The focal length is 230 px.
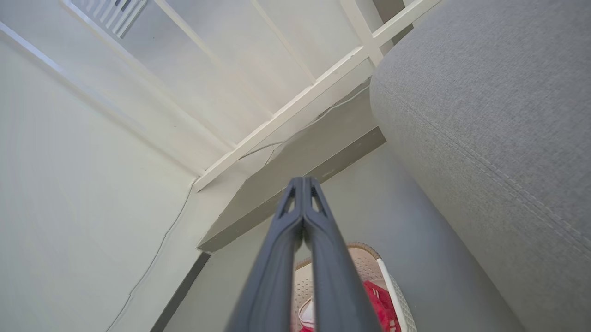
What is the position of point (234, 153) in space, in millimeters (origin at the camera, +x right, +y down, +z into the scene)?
(-229, -44, 843)

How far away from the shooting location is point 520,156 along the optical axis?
0.16 meters

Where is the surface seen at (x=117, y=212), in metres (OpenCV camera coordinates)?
(-0.619, 0.166, 0.767)

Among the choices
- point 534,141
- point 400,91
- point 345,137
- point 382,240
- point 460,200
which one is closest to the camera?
point 534,141

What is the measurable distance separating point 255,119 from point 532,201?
38.30 inches

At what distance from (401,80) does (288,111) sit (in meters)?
0.48

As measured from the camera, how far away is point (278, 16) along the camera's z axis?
0.78 meters

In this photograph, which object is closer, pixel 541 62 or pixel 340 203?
pixel 541 62

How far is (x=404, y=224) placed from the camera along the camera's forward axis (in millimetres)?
511

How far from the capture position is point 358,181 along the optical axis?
2.234 ft

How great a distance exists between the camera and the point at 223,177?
3.270ft

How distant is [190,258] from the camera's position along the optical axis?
36.49 inches

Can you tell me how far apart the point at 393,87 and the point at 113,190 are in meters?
0.90

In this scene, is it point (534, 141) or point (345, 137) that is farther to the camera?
point (345, 137)

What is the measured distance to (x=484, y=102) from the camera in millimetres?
203

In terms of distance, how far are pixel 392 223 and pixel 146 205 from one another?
32.69 inches

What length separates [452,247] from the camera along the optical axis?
1.380 feet

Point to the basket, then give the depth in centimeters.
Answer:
[365, 256], 41.2 centimeters
